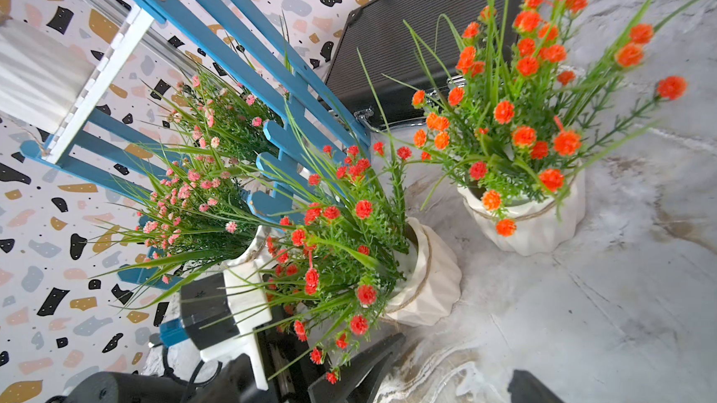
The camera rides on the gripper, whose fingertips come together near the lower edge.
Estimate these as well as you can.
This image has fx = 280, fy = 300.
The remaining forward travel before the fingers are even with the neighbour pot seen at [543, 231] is 128 millimetres.
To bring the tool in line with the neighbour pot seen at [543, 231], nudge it right.
